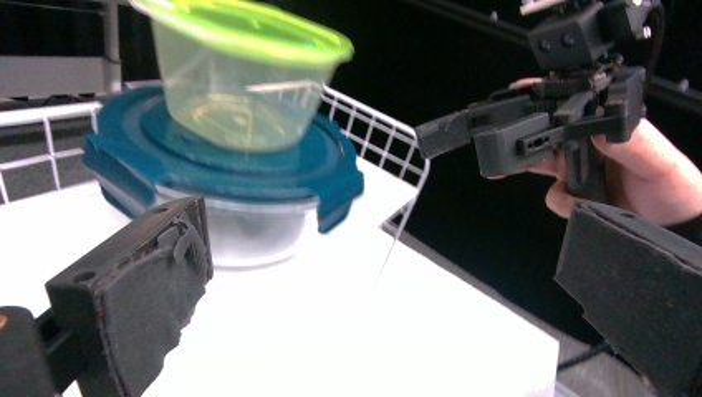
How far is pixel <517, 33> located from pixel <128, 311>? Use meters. The Euclidean distance from pixel <517, 33> to pixel <128, 311> measures 1.171 m.
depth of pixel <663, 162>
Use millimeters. Relative to the camera, pixel <663, 162> sits at a depth of 238 mm.
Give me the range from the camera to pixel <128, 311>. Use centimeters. Along the camera's viewing axis, pixel <128, 311> is 6.2 cm out.
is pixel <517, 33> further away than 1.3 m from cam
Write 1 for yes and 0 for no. 0
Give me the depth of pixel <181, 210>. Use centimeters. The distance between the lens and pixel <181, 210> is 8.2 cm.
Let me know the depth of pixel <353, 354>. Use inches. The depth of pixel <353, 354> is 16.4 in.
